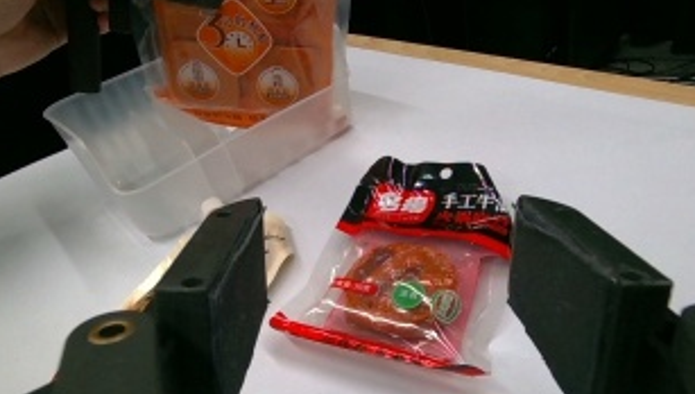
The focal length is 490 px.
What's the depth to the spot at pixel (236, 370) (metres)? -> 0.084 metres
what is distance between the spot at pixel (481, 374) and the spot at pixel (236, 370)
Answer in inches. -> 6.4 inches
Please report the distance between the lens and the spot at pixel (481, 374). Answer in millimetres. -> 217 millimetres
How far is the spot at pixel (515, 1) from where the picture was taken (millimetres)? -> 1602 millimetres
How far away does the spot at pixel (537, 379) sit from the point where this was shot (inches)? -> 8.7 inches
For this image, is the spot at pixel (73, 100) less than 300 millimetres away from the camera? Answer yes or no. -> No
